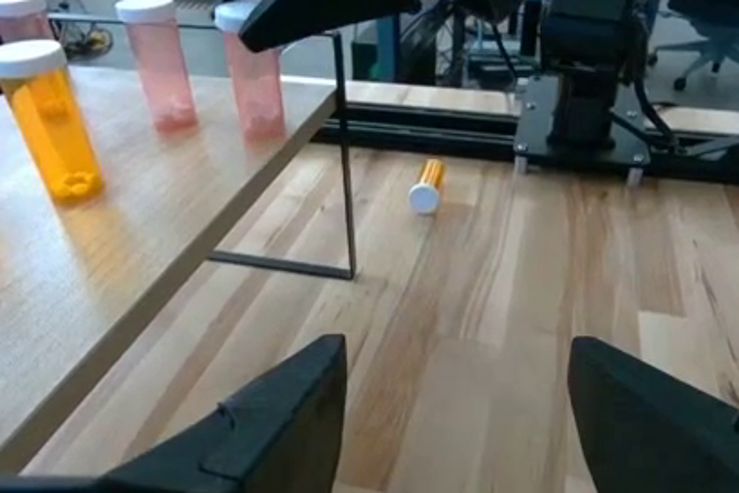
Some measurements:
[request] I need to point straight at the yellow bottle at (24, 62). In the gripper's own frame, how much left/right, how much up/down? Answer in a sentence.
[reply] It's 0.156 m left and 0.052 m up in the gripper's frame.
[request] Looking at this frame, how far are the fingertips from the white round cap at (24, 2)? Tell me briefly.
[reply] approx 0.312 m
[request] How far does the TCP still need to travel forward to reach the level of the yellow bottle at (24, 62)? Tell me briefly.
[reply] Approximately 0.130 m.
